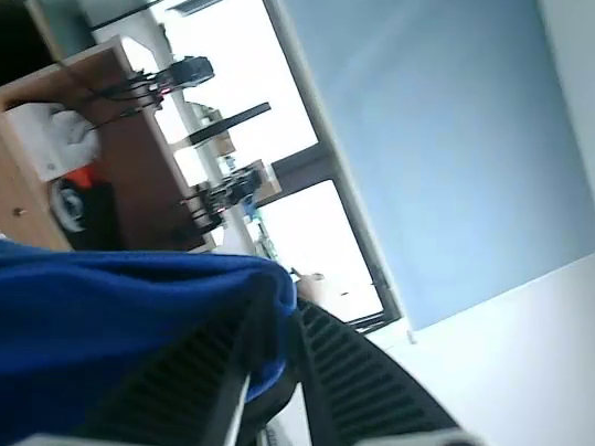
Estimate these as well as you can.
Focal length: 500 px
[request] Which one is closer to the lens, the point at (335, 243) or the point at (361, 429), in this image?
[reply] the point at (361, 429)
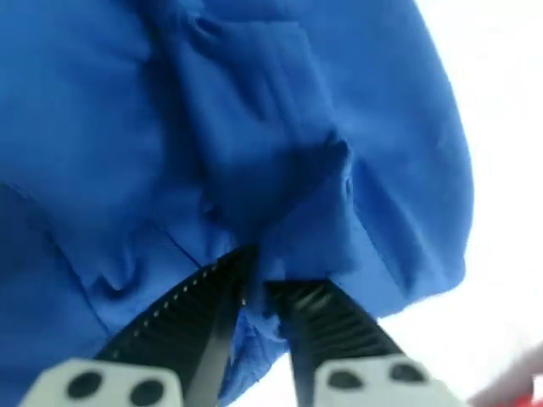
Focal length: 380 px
[request] Which one is closer to the lens, the blue shirt at (254, 127) or the point at (508, 59), in this image?
[reply] the blue shirt at (254, 127)
